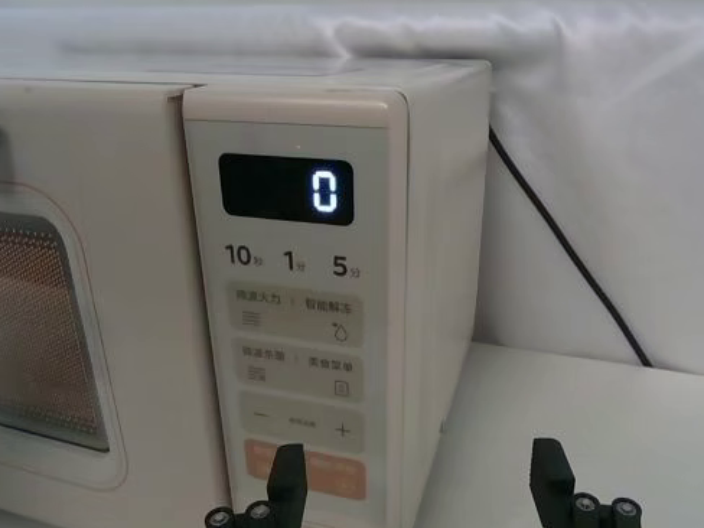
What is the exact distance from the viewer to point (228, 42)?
516 mm

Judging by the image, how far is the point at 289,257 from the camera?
220 mm

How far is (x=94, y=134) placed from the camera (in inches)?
9.07

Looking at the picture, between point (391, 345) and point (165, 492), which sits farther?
point (165, 492)

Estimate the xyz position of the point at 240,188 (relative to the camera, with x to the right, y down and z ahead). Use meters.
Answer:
(-0.041, -0.028, 0.217)

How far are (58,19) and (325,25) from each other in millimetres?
294

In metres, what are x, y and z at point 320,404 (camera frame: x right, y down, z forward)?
(-0.013, 0.060, 0.241)

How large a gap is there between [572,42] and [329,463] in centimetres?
34.7

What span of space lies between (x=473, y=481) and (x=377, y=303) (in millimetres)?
215

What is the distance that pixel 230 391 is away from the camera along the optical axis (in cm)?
25.6

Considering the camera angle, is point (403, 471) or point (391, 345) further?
point (403, 471)

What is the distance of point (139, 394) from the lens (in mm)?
278

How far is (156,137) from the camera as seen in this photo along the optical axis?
221mm

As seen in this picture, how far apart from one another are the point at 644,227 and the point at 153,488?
15.62 inches

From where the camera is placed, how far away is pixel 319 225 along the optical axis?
211 millimetres

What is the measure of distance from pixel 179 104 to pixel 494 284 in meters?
0.369

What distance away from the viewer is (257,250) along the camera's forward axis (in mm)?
224

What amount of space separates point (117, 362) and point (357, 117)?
0.558ft

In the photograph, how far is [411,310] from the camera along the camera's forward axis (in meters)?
0.233

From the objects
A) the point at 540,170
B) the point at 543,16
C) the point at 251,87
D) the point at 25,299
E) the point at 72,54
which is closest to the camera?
the point at 251,87

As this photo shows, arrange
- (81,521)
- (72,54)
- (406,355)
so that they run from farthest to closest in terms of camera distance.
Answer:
1. (72,54)
2. (81,521)
3. (406,355)

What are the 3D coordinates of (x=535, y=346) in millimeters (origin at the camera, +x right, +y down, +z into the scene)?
(175, 79, 527)

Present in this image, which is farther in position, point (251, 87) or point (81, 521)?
point (81, 521)
